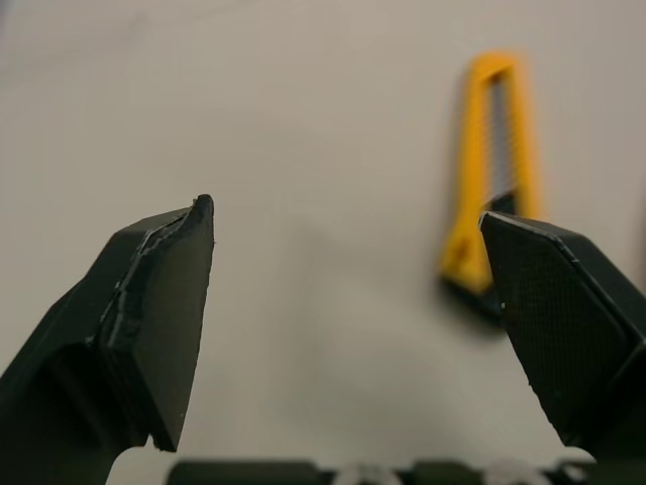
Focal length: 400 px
Q: i need the depth for the surface at <539, 278>
No need to be exact. Reply in plain English.
A: Roughly 73 millimetres.
Q: Taking depth into account, what's the distance between the surface at <147, 427> and the surface at <573, 362>? No need to be exact. Reply in plain English.
A: Best guess: 70 millimetres.
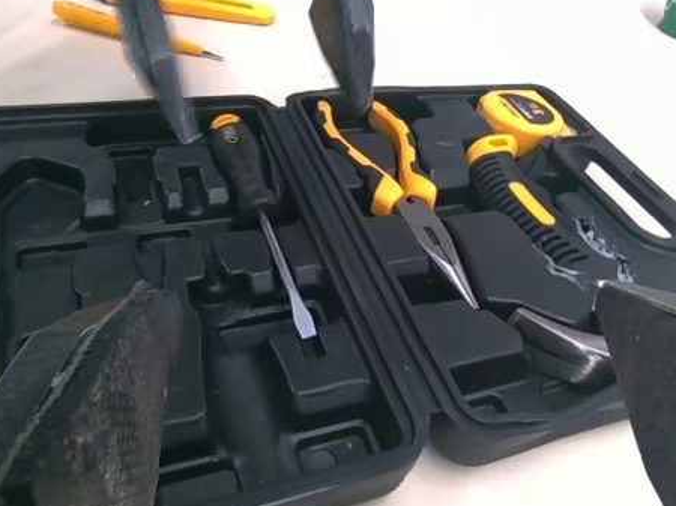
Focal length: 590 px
Q: i need the depth for the surface at <458, 310>
No need to be exact. Reply in plain English.
A: Roughly 240 millimetres.
Q: Taking depth into account, what's the distance between the surface at <580, 203> and the surface at <458, 310>? No need to be exact. Reply in plain English.
A: Best guess: 116 millimetres.
